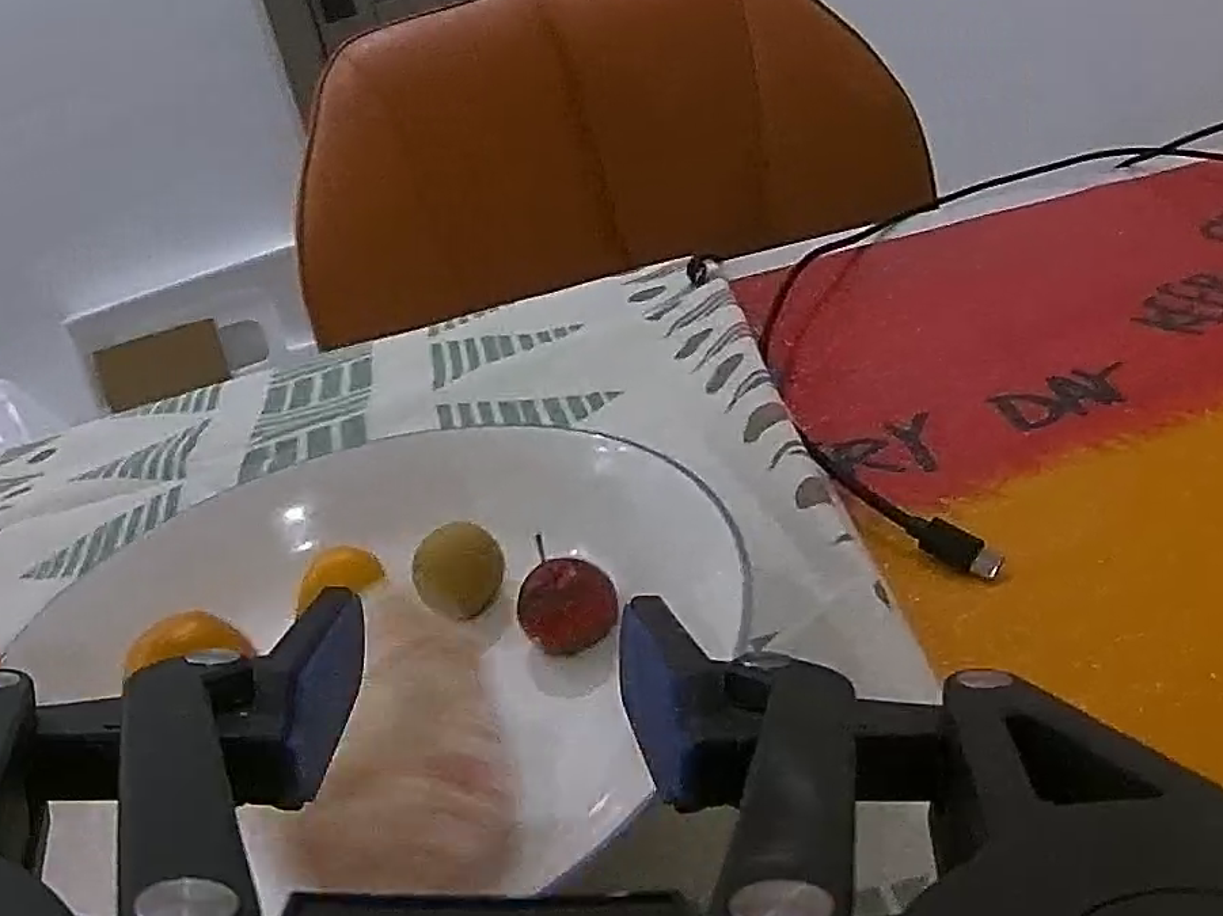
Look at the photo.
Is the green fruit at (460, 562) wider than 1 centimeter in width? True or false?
True
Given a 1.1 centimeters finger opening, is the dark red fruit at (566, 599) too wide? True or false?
True
